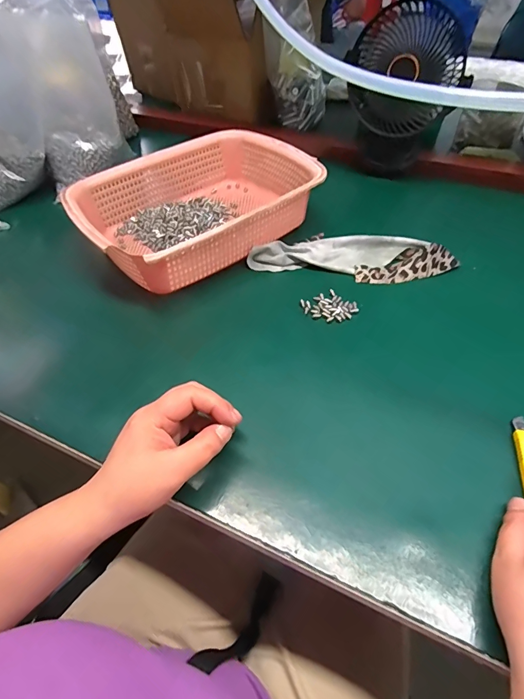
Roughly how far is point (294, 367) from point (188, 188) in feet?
1.197

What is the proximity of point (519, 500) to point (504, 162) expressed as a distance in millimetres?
599

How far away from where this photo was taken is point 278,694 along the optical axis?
1.224ft

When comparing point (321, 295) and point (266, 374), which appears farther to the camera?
point (321, 295)

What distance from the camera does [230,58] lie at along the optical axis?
0.700 m

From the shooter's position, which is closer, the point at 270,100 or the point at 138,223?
the point at 138,223

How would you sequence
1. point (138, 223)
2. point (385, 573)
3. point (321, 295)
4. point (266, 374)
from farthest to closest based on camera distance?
point (138, 223)
point (321, 295)
point (266, 374)
point (385, 573)

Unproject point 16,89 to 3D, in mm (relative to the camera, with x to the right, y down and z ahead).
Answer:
(-363, -384, 600)

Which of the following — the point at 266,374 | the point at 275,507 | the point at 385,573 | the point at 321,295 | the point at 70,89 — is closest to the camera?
the point at 385,573

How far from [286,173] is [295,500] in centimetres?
44.6

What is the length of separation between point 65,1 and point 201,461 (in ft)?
2.357

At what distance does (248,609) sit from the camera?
18.38 inches

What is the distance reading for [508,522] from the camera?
11.10 inches

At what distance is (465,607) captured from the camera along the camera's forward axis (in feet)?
0.861

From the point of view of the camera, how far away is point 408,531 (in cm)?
29.7

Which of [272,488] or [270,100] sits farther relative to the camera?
[270,100]

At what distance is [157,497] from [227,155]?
0.515m

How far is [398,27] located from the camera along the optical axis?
52.9 centimetres

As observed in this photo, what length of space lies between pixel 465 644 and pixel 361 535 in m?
0.087

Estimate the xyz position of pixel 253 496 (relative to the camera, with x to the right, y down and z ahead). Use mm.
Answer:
(-7, 118, 316)

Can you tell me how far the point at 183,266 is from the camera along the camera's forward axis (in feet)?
1.461

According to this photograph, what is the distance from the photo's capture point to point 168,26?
706 millimetres

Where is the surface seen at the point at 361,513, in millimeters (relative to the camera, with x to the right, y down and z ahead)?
(77, 128, 308)
